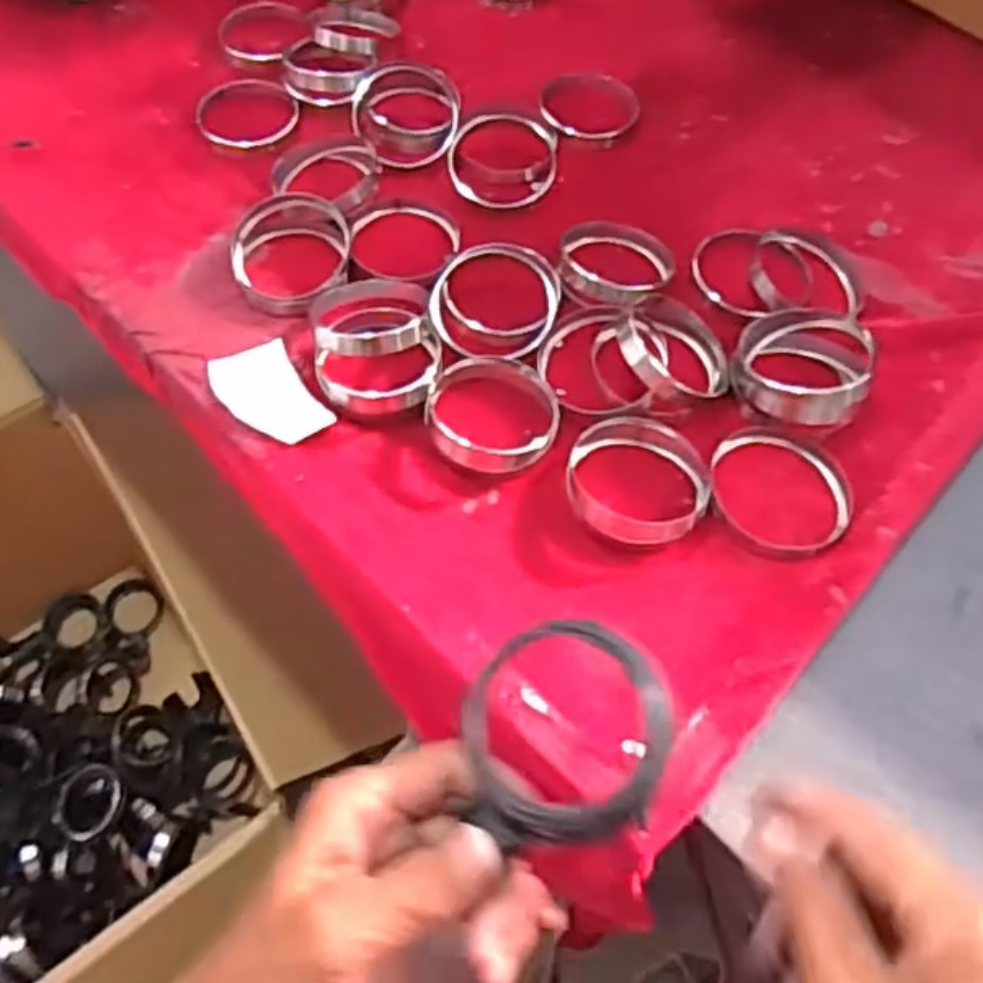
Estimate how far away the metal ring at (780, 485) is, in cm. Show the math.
Edges: (710, 496), (852, 496)
Real span: about 7.6 cm
Span in the image = 852 - 710 = 142 px
Focal length: about 930 px
Depth = focal length * real span / span in the image = 930 * 7.6 / 142 = 49.8 cm
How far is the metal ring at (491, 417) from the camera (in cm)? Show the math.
Edges: (424, 417), (560, 417)
Real span: about 7.4 cm
Span in the image = 560 - 424 = 136 px
Depth = focal length * real span / span in the image = 930 * 7.4 / 136 = 50.6 cm
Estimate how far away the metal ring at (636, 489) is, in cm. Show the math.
Edges: (564, 481), (708, 481)
Real span: about 7.8 cm
Span in the image = 708 - 564 = 144 px
Depth = focal length * real span / span in the image = 930 * 7.8 / 144 = 50.4 cm
